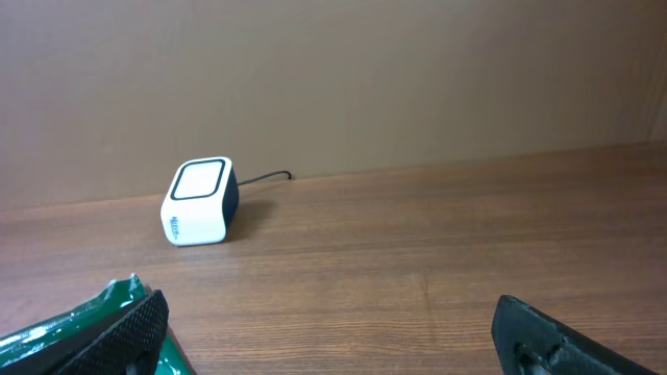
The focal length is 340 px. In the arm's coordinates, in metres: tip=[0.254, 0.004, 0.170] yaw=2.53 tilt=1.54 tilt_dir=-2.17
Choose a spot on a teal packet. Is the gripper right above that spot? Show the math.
Teal packet: at (26, 342)
Going straight down, the gripper lands: below the image
Error right in the image ≈ -0.323 m
Error up in the image ≈ 0.154 m
Image right, in the arm's axes = (cos(yaw), sin(yaw)) = (cos(2.53), sin(2.53)) = (-0.819, 0.574)
Image up, in the arm's axes = (-sin(yaw), cos(yaw)) = (-0.574, -0.819)
Move = error right * image right + error up * image up = -0.323 * (-0.819, 0.574) + 0.154 * (-0.574, -0.819) = (0.176, -0.312) m
Target = tip + move = (0.254, 0.004) + (0.176, -0.312) = (0.430, -0.308) m
Length of the move = sqrt(0.176^2 + (-0.312)^2) = 0.358 m
Lined up (within 0.02 m)? 0.358 >= 0.02, so no
